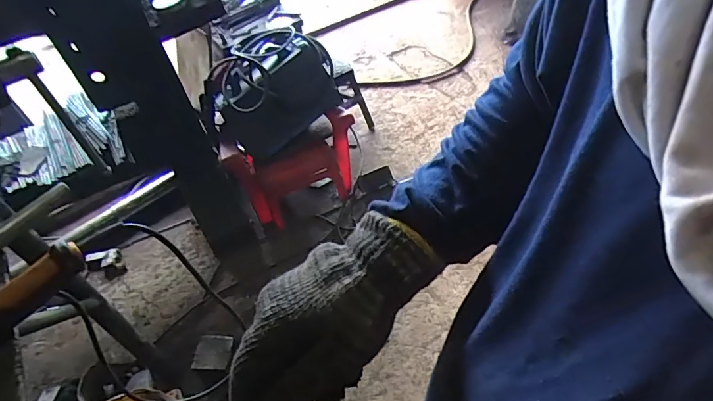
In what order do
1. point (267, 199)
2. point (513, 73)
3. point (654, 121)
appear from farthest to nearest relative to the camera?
point (267, 199), point (513, 73), point (654, 121)

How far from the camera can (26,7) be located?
1055mm

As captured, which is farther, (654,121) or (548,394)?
(548,394)

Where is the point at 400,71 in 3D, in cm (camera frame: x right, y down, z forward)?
(22.0, -63.6, 225.5)

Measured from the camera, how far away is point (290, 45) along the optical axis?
4.782ft

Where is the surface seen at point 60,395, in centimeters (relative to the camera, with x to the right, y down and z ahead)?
(-80.8, 53.2, 124.4)

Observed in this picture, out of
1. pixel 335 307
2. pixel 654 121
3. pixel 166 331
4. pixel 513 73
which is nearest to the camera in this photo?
pixel 654 121

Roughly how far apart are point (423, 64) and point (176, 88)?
1.269 meters

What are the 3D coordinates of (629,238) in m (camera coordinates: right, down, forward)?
(0.111, 0.016, 0.185)

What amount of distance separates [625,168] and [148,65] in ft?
4.404

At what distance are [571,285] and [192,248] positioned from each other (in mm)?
1574

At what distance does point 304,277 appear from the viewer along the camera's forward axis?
0.318m

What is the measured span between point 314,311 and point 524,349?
12.8 cm

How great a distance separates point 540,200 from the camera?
0.877ft

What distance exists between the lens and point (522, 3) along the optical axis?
216.9 cm

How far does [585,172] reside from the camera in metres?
0.206

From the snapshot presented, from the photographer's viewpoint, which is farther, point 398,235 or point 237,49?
point 237,49

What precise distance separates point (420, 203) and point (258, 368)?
15.7 centimetres

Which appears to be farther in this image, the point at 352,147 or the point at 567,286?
the point at 352,147

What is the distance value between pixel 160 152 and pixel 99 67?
0.451m

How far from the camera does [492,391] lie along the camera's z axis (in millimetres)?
252

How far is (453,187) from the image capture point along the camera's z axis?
1.111ft

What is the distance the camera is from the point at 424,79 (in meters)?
2.209
